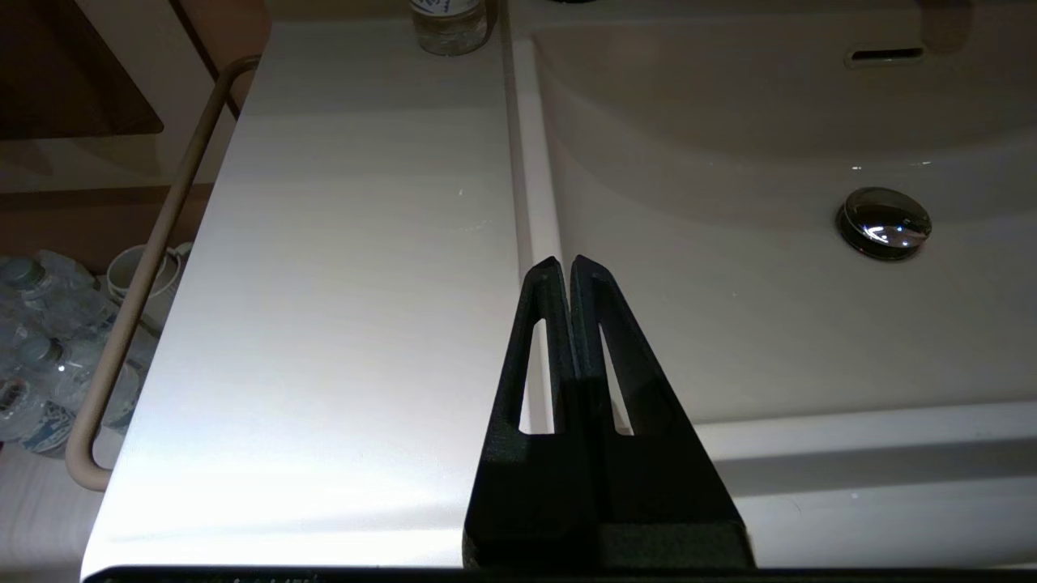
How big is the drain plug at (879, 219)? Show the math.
Physical size ≈ 6.6 cm
Edges: (848, 197), (919, 249)
Apparent size = √((919 - 848)² + (249 - 197)²) = 88 px
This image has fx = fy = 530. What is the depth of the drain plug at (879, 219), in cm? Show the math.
Distance = focal length × physical size / apparent size = 530 × 6.6 / 88 = 39.8 cm
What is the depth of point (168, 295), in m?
0.35
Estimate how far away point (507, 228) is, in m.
0.36
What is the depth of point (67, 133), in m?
0.57
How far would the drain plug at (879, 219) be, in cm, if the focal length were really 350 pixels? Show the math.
Distance = focal length × physical size / apparent size = 350 × 6.6 / 88 = 26.2 cm
